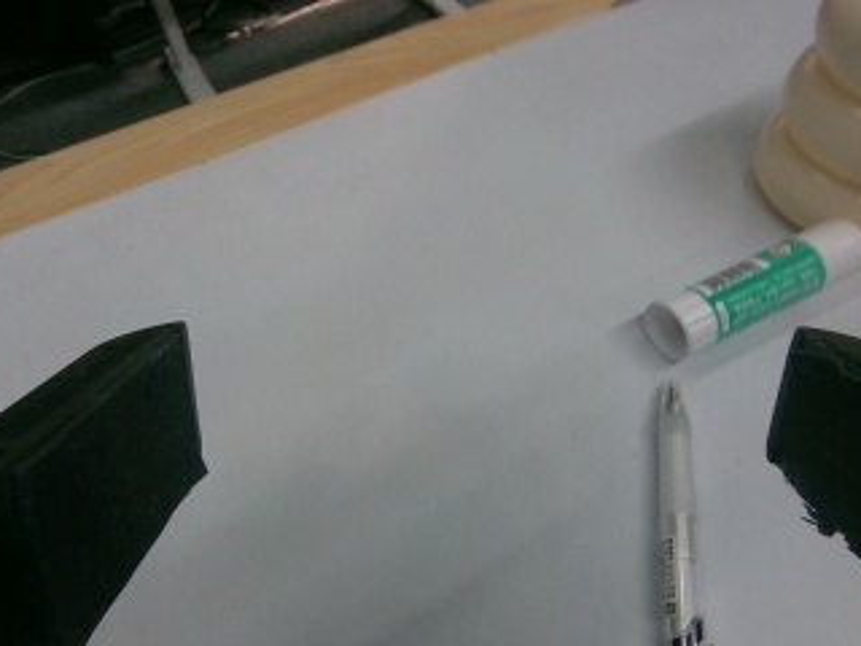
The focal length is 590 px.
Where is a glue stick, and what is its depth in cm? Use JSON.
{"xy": [773, 278], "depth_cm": 23.0}
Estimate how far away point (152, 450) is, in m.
0.077
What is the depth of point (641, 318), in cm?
25.0
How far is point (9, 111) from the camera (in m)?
1.506
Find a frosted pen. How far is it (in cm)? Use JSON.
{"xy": [676, 437], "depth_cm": 20.7}
